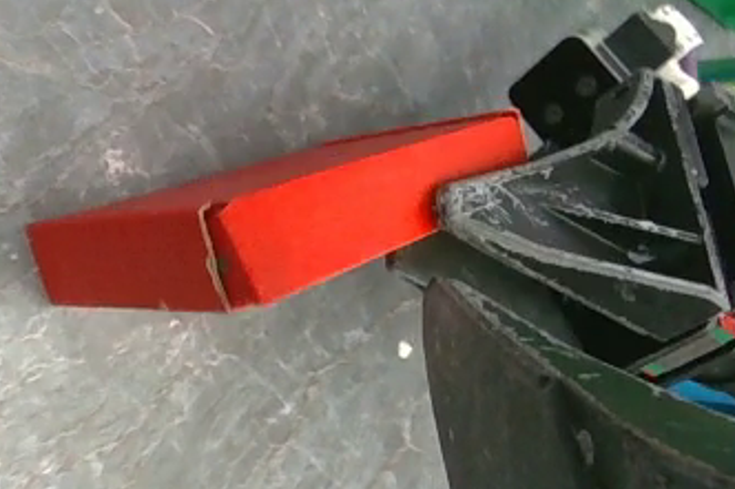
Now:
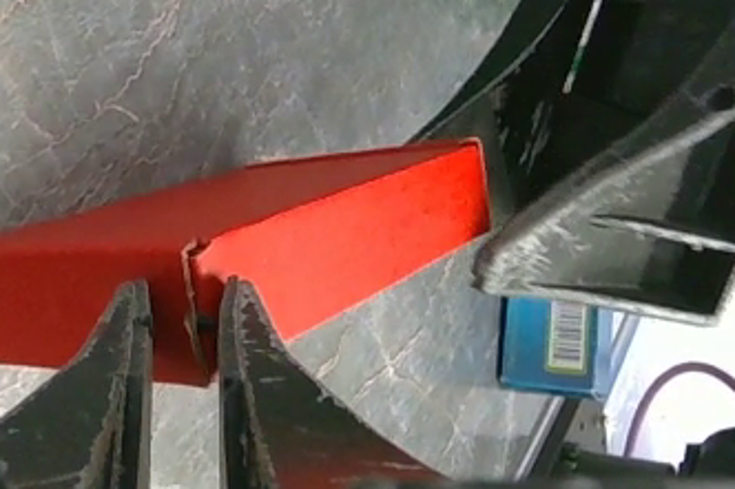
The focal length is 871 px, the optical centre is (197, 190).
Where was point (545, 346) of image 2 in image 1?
hidden
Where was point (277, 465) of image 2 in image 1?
on the gripper
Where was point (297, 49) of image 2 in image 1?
[382, 11]
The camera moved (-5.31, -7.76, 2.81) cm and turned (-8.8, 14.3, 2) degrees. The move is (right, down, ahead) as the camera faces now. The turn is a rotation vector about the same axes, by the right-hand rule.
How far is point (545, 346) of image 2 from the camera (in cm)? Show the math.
Same point in image 1: hidden, so can't triangulate
Depth ≈ 46.1 cm
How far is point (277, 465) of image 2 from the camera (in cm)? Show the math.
Same point in image 1: it moves with the camera, so can't triangulate
Depth ≈ 7.4 cm
